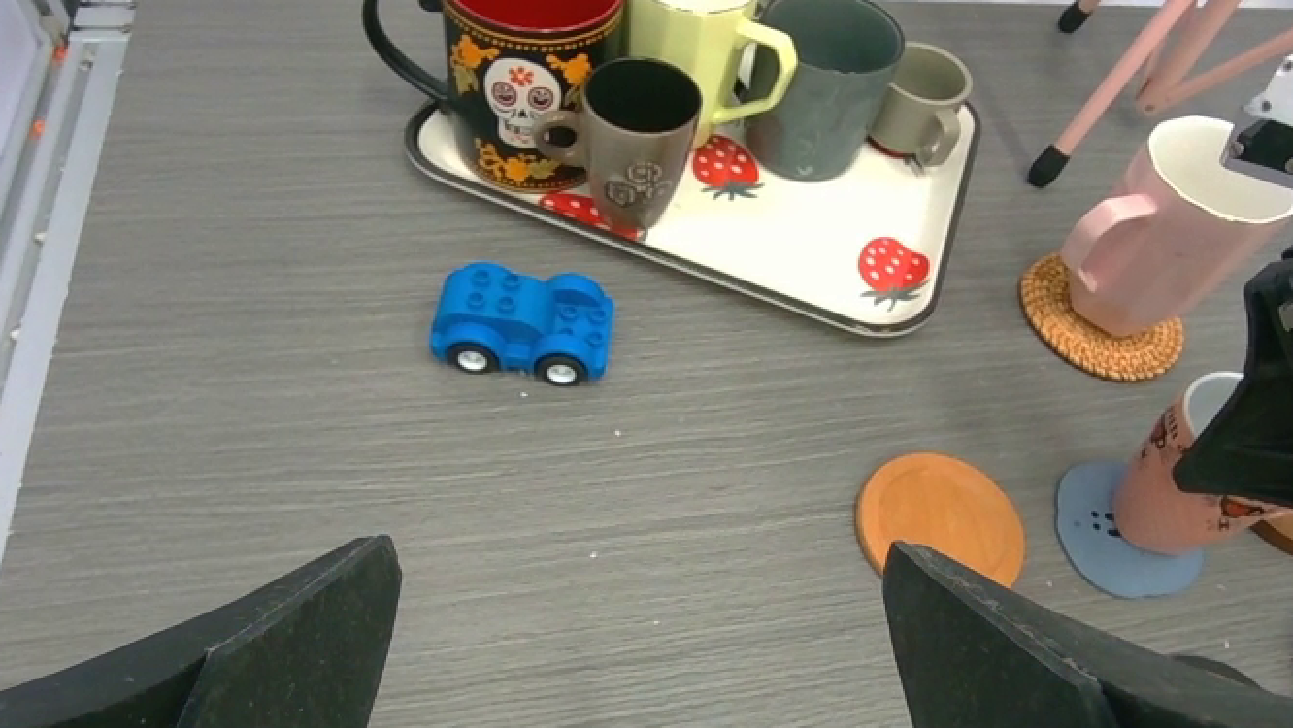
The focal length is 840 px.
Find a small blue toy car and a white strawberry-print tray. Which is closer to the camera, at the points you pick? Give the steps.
Small blue toy car: pixel (530, 325), depth: about 44.1 cm
White strawberry-print tray: pixel (828, 247), depth: about 54.3 cm
Comparison: 44.1 < 54.3
Answer: small blue toy car
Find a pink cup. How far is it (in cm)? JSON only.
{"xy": [1171, 519], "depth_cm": 41.7}
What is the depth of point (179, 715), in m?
0.081
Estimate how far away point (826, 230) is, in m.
0.551
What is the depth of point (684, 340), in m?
0.492
